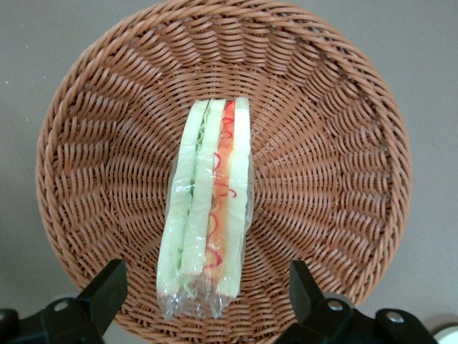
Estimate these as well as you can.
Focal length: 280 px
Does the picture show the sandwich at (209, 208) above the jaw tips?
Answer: yes
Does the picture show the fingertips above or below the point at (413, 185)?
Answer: below
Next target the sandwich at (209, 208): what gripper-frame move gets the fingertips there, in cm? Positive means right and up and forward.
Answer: (-0.1, +3.2, +0.7)
